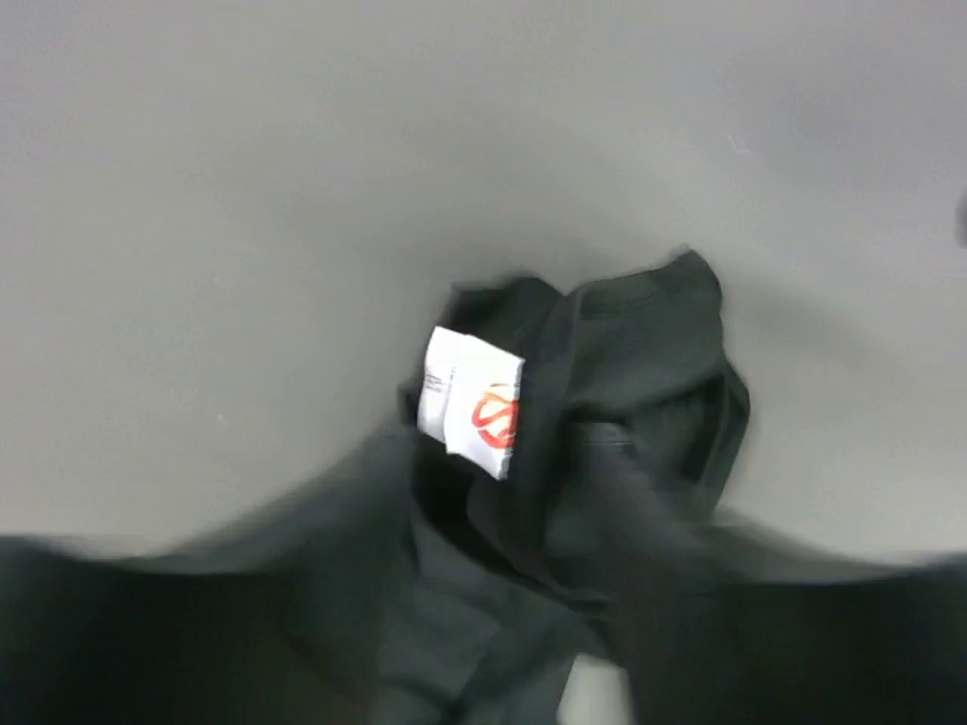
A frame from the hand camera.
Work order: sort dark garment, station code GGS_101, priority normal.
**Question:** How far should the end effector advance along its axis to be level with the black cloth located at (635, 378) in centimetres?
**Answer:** around 8.1 cm

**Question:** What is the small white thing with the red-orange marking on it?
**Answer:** It looks like a white fabric label attached to the dark cloth.

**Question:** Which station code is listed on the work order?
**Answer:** GGS_101

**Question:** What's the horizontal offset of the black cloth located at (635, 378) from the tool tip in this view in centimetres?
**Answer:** right by 6.2 cm

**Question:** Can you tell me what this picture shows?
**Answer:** A bunched-up dark cloth with a white tag lies on a plain grey surface, with blurry dark gripper parts reaching in from the bottom of the view.

